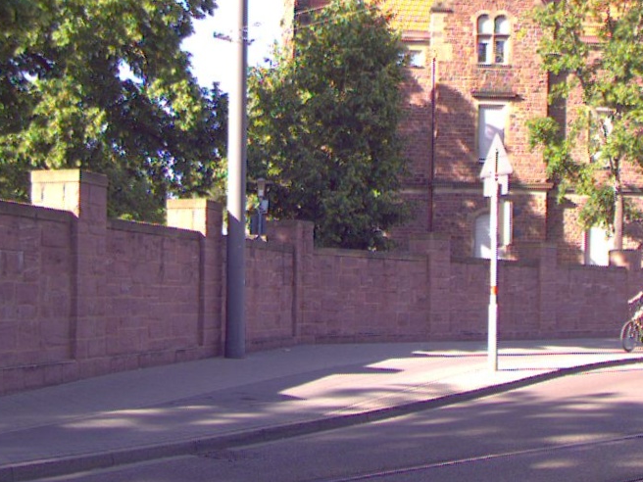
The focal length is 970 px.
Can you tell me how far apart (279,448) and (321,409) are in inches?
82.3

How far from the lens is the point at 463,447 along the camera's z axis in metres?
9.34

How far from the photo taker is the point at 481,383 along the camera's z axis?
1482cm

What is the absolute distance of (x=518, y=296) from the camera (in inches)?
1082

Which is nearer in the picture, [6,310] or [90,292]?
[6,310]

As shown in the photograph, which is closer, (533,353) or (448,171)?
(533,353)

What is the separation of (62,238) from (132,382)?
6.86 feet

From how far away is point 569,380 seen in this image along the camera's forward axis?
1572 cm

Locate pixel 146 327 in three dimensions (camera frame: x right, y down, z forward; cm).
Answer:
(-273, 129, 1481)

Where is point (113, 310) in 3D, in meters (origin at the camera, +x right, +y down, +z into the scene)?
(-3.04, 0.97, 13.86)

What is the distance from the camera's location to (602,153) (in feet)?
130

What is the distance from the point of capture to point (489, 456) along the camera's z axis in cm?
887

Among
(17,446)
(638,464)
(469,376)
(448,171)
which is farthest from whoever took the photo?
(448,171)

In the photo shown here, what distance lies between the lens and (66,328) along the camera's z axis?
41.2 feet

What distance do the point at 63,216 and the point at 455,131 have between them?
109 feet

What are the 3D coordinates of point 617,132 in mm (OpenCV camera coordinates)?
(11319, -3967, 38465)

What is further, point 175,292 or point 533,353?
point 533,353

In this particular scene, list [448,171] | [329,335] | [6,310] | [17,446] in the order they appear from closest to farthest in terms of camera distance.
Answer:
[17,446] < [6,310] < [329,335] < [448,171]

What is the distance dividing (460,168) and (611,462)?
36.0 metres

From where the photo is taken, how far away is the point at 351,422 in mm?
10642

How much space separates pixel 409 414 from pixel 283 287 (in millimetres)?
9778

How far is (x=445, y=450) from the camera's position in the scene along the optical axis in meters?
9.07

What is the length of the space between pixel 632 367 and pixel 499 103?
91.2ft
